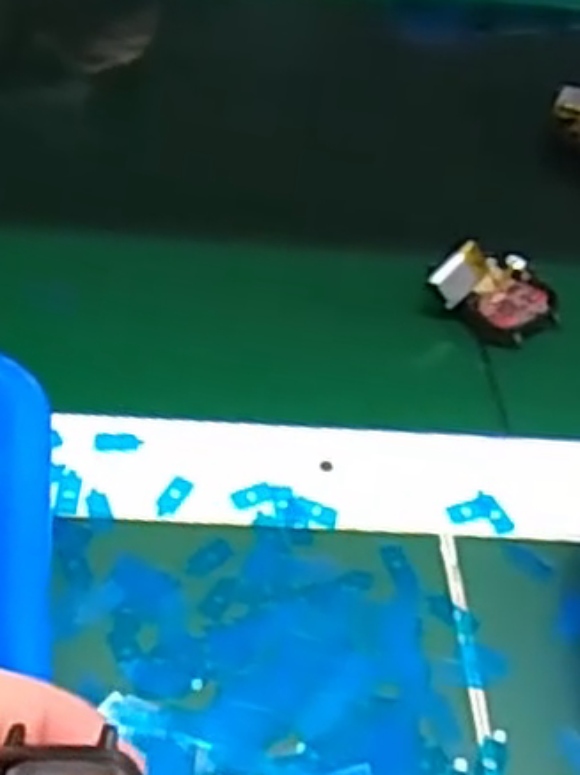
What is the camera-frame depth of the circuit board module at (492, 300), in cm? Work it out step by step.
Edge pixels: (461, 244), (539, 333)
True size across the view ≈ 4.6 cm
Size in pixels = √((539 − 461)² + (333 − 244)²) = 118 px
Focal length ≈ 1160 px
Depth = focal length × true size / size in pixels = 1160 × 4.6 / 118 = 45.2 cm
